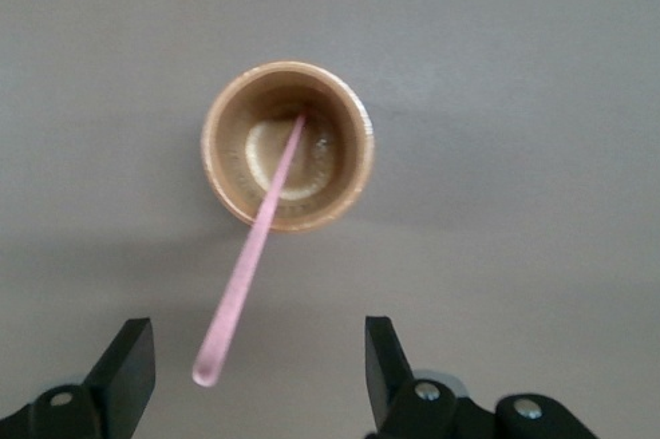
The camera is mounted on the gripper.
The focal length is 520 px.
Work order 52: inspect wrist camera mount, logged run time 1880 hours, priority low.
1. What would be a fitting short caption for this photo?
Robot gripper above a cup and stick
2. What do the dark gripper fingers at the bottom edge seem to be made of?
They look like matte black plastic or coated metal, with metal screws.
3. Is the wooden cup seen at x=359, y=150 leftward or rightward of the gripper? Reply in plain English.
Right, that's it.
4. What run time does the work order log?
The logged run time is 1880 hours.
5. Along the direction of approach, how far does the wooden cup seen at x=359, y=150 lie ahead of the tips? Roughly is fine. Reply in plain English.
The wooden cup seen at x=359, y=150: 80 millimeters.
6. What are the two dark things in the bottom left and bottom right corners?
They are the black fingers of a gripper.
